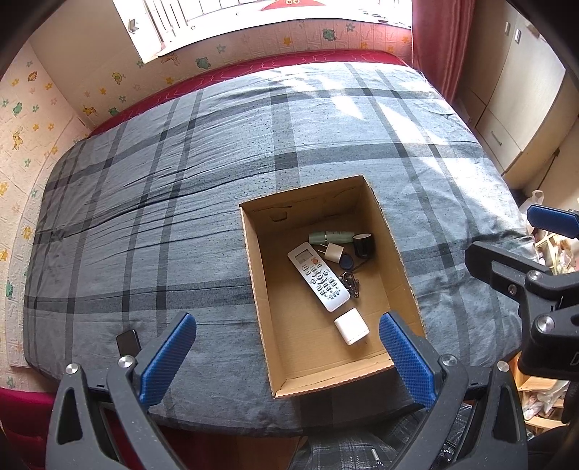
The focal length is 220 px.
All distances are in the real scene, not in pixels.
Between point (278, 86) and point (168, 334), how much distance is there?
2.752 ft

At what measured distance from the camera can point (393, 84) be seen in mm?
606

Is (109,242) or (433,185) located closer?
(433,185)

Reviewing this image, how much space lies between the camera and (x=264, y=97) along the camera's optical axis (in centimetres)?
63.6

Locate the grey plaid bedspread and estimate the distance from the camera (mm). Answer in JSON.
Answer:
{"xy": [163, 188], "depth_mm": 560}

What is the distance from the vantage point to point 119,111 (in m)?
0.960

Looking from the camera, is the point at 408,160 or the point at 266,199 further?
the point at 408,160

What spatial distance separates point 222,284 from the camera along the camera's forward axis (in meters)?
0.429

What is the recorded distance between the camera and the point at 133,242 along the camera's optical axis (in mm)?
500

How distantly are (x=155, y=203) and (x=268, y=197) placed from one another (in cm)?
38.7

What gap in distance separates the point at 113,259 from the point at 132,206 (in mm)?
172

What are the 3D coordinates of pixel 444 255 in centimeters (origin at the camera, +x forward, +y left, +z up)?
(38.3, -33.6, -1.2)

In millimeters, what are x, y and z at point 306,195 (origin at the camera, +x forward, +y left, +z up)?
(369, -35, 92)

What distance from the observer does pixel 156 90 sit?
3.069 feet

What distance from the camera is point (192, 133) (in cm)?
62.6

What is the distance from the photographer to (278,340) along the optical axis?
0.370m

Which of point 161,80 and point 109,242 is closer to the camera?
point 109,242

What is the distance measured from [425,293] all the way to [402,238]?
122 millimetres
